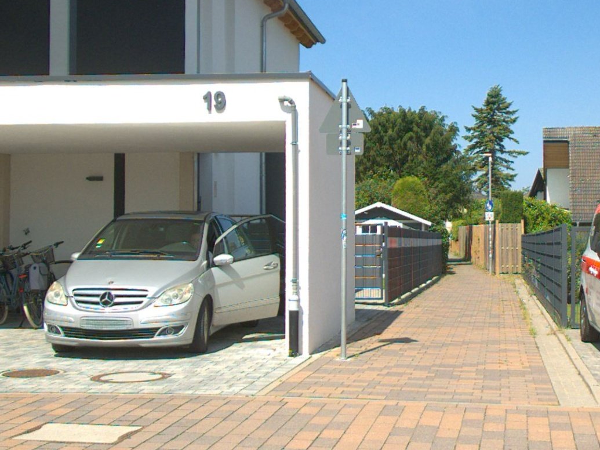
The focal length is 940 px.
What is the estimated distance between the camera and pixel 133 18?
15.4m

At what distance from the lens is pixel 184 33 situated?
15256mm

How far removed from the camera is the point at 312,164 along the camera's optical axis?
1077 centimetres

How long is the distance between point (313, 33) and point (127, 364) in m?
15.4

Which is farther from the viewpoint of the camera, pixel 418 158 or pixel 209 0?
pixel 418 158

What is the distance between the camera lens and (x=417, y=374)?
9.13m

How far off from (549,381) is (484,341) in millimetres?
3447

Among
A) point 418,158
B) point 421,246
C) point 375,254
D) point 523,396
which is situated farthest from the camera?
point 418,158

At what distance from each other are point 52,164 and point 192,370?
7.28 metres

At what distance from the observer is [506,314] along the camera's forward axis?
1655 cm

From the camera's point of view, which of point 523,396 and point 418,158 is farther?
point 418,158

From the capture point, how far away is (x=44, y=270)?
1336cm

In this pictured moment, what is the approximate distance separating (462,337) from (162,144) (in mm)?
5106

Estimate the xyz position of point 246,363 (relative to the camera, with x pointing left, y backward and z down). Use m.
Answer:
(0.56, -9.95, 1.39)

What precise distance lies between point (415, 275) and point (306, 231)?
43.4ft

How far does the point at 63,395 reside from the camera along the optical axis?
8.16 m

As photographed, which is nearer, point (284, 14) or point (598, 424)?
point (598, 424)

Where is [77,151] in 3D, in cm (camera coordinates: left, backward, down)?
(342, -1484, -110)

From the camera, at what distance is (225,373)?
9.20 metres

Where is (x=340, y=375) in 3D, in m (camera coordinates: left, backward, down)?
(-0.39, -9.00, 1.38)

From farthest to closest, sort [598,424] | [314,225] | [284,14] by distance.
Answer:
[284,14], [314,225], [598,424]

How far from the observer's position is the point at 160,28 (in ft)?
50.5

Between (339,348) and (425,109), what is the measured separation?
36299 mm
